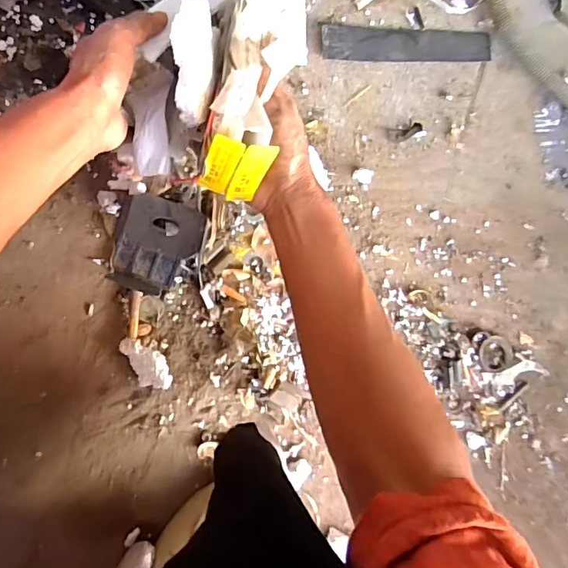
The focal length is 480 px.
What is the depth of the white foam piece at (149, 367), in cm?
48.3
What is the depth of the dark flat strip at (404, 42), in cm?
53.9
